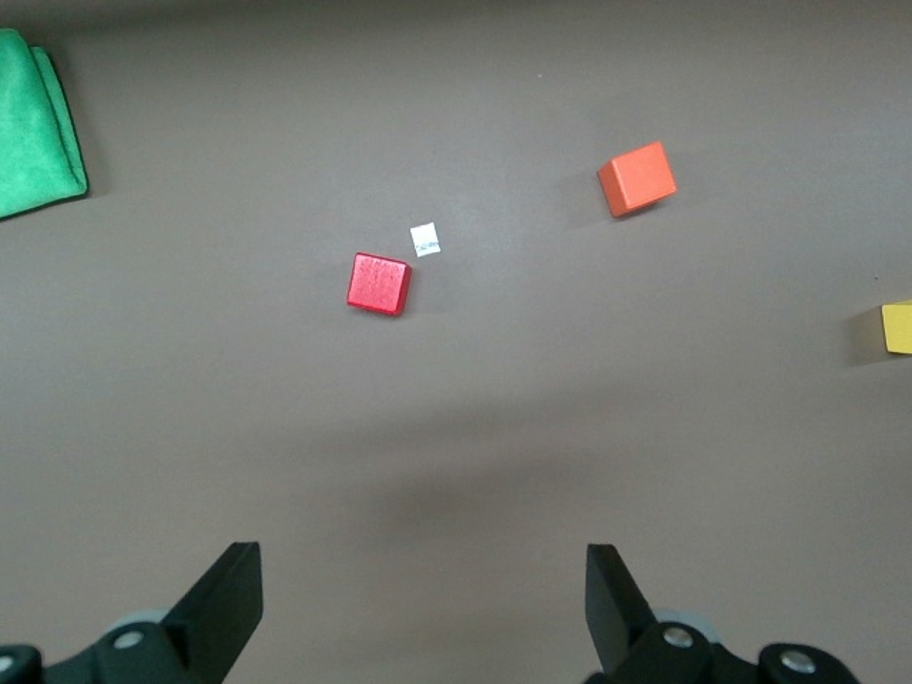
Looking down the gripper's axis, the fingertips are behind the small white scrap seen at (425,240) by 403 millimeters.
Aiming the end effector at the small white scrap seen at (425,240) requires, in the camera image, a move up.
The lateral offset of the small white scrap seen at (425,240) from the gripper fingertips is 26 millimeters left.
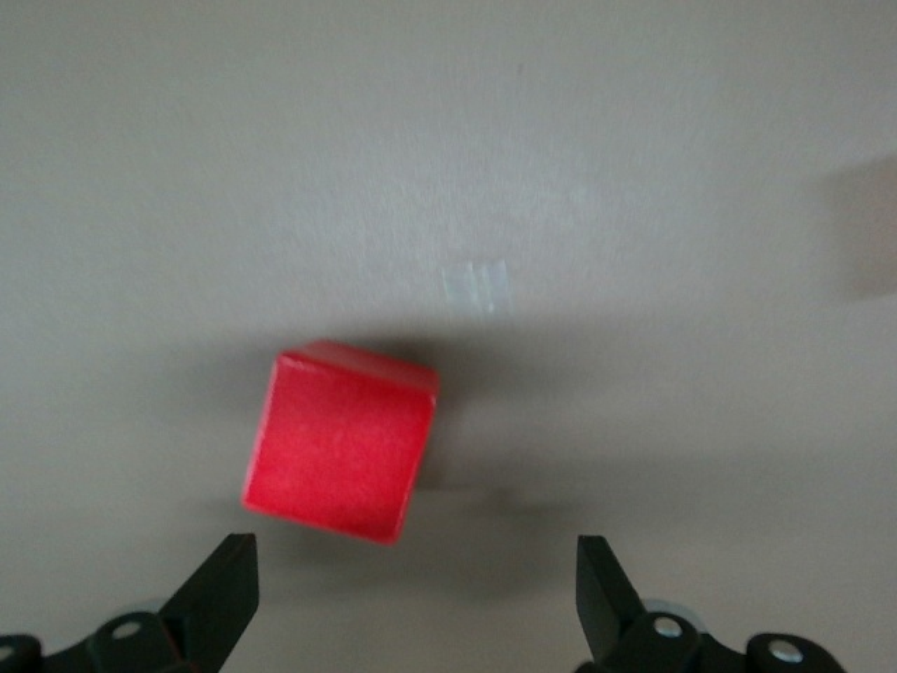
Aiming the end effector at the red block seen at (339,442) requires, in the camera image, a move up.
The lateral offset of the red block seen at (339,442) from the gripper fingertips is 23 millimeters left.
